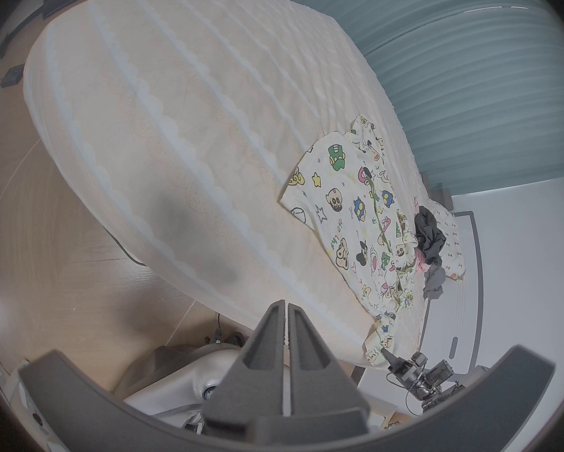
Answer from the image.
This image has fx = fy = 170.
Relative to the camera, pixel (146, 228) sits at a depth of 12 cm.
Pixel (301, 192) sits 21 cm from the camera.
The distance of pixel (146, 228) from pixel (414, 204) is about 105 cm.
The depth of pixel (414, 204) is 75 cm.
